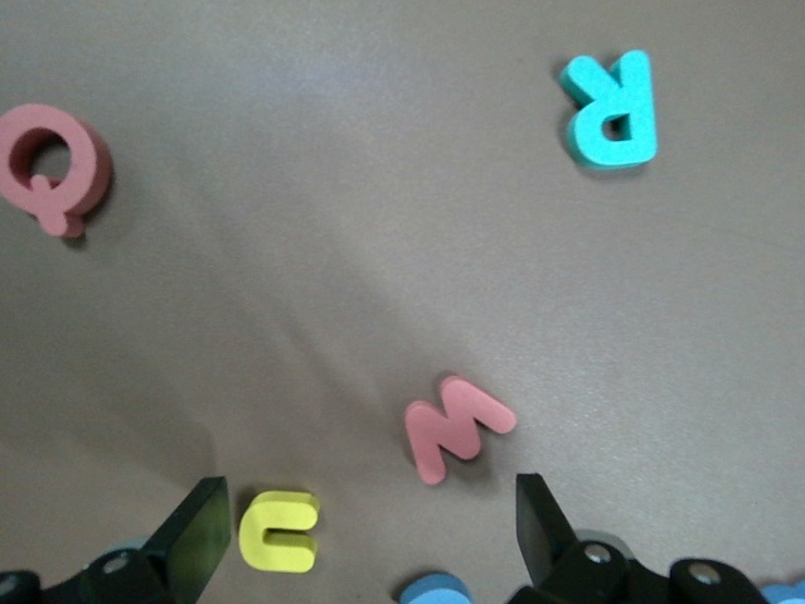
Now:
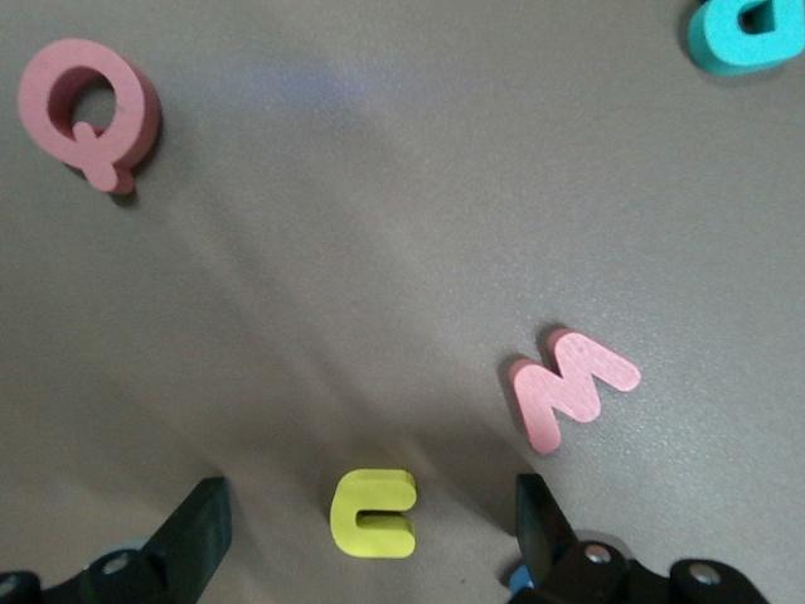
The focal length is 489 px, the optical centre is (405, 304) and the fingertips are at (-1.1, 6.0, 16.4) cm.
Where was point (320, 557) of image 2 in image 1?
[230, 569]
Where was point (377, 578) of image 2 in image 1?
[278, 590]
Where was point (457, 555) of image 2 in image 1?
[354, 572]
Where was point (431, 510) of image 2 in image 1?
[332, 530]
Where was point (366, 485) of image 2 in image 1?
[274, 505]
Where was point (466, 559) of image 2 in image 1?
[362, 576]
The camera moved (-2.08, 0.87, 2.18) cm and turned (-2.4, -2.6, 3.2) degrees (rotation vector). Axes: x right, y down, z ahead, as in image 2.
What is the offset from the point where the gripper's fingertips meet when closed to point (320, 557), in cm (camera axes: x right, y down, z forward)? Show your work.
In image 1: (230, 569)
Lens distortion: small
Corrected for the turn = (230, 569) rotated by (2.4, 2.6, -3.2) degrees = (272, 548)
Disparity in x = 272 − 320 = -48 px
Pixels from centre = 272 − 405 = -133 px
Depth = (focal length × move right − pixels from centre × move ahead) / disparity = (489 × (-2.08) − (-133) × 2.18) / (-48) = (-1017.12 − (-289.94)) / (-48) = -727.18 / (-48) = 15.1 cm
Right of the camera = (x − centre x) × depth / focal length = (320 − 405) × 15.1 / 489 = -2.6 cm
Down from the camera = (y − centre y) × depth / focal length = (557 − 304) × 15.1 / 489 = 7.8 cm
Offset = (right, down, depth) − fingertips = (-2.6, 7.8, 15.1) − (-1.1, 6.0, 16.4) = (-1.5, 1.8, -1.3) cm
Is that point where the fingertips would close? no
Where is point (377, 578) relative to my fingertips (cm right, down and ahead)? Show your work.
In image 1: (278, 590)
Lens distortion: small
Corrected for the turn = (278, 590) rotated by (2.4, 2.6, -3.2) degrees = (319, 566)
Disparity in x = 319 − 377 = -58 px
Pixels from centre = 319 − 405 = -86 px
Depth = (focal length × move right − pixels from centre × move ahead) / disparity = (489 × (-2.08) − (-86) × 2.18) / (-58) = (-1017.12 − (-187.48)) / (-58) = -829.64 / (-58) = 14.3 cm
Right of the camera = (x − centre x) × depth / focal length = (377 − 405) × 14.3 / 489 = -0.8 cm
Down from the camera = (y − centre y) × depth / focal length = (578 − 304) × 14.3 / 489 = 8.0 cm
Offset = (right, down, depth) − fingertips = (-0.8, 8.0, 14.3) − (-1.1, 6.0, 16.4) = (0.3, 2.0, -2.1) cm
Is that point where the fingertips would close? no
